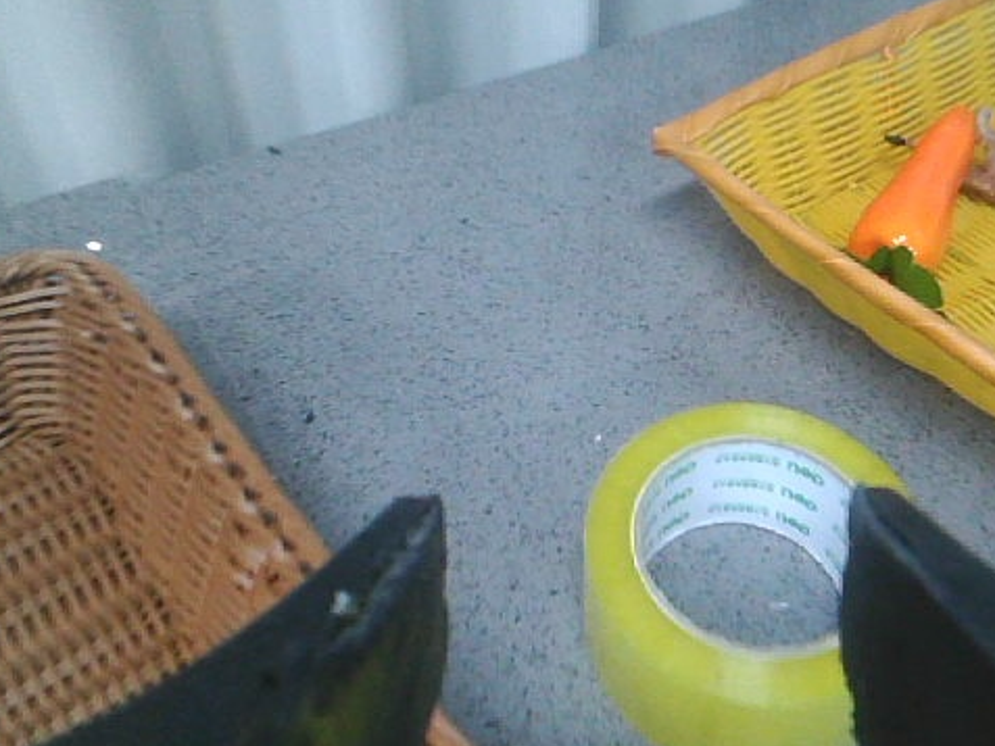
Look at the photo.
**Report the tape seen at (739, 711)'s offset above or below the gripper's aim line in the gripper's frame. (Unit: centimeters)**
Go 13 cm down.

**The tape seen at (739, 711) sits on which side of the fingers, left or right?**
Right, as far as I can tell.

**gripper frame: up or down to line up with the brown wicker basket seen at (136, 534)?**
Move the gripper down.

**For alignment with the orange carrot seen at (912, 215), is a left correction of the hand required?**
No.

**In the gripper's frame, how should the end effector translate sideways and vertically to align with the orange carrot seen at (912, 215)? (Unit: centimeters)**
It's 12 cm right and 4 cm down.

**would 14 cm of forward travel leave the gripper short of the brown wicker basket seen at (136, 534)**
Yes.

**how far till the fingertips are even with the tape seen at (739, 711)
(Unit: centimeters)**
Around 13 cm forward.

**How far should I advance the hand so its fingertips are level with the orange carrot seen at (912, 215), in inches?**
13 in forward.

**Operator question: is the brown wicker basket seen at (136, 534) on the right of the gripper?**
No.

